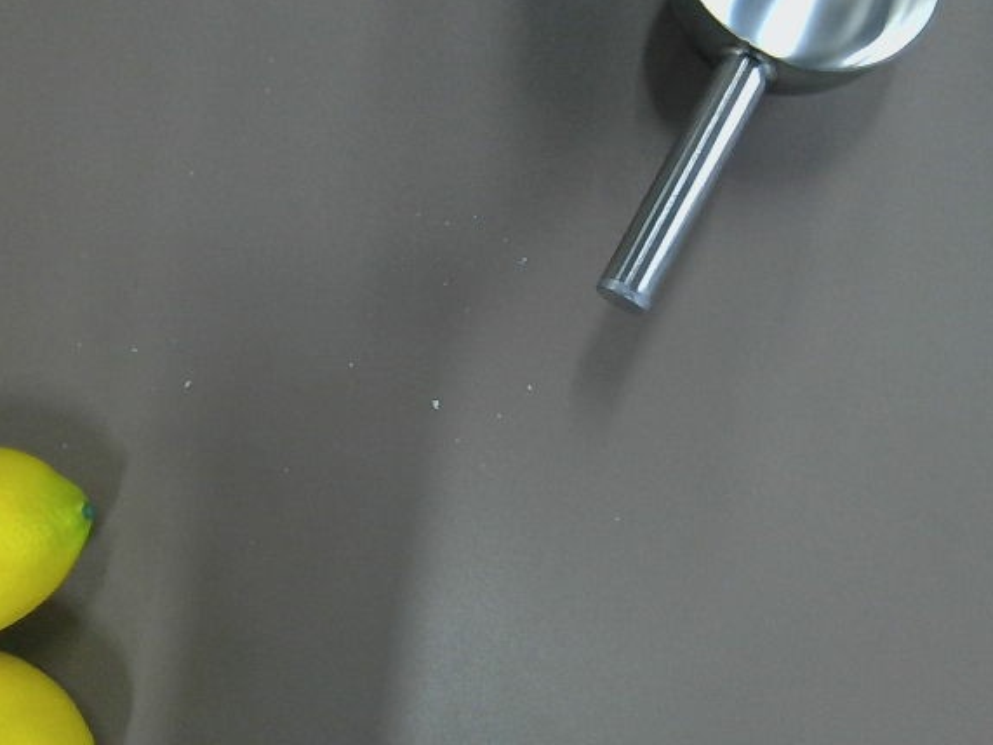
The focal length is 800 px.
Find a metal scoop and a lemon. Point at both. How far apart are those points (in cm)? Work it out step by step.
Metal scoop: at (799, 0), depth ≈ 29.0 cm
Lemon: at (18, 519), depth ≈ 27.2 cm
Offset across the image ≈ 32.7 cm
Depth offset = 29.0 − 27.2 = 1.8 cm
Distance = √(offset across the image² + depth offset²) = √(32.7² + 1.8²) = 32.7 cm
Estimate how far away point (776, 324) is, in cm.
31.6
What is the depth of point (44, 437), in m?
0.32
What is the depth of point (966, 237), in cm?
31.6
